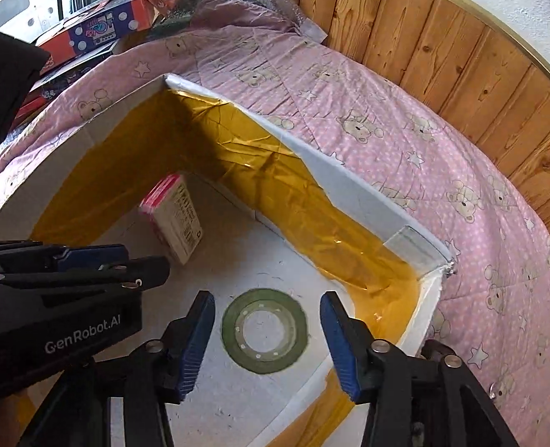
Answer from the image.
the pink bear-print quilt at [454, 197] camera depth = 0.283 m.
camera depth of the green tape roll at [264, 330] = 0.195 m.
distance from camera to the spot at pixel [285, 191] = 0.173 m.
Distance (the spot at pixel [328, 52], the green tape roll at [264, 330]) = 0.500 m.
